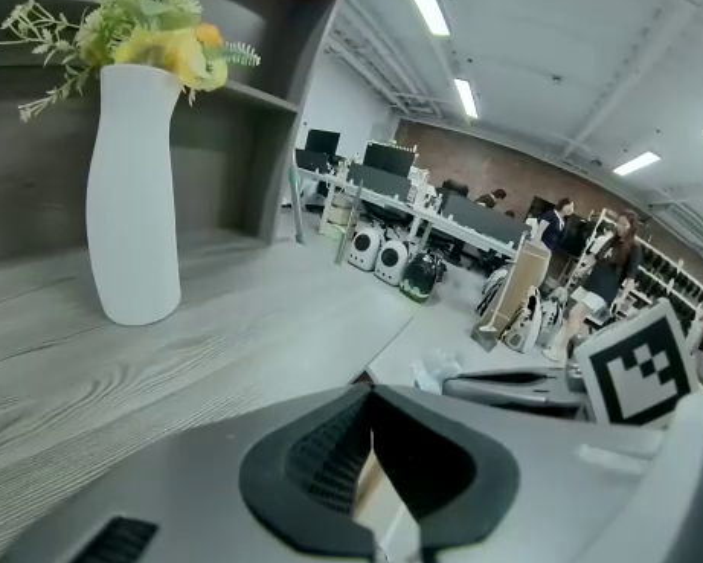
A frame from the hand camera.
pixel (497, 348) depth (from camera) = 169.6 centimetres
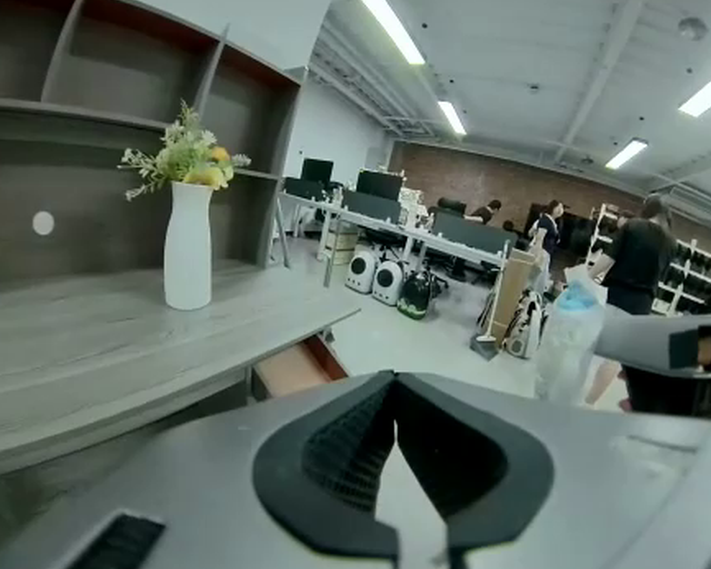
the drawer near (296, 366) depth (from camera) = 58.4 centimetres
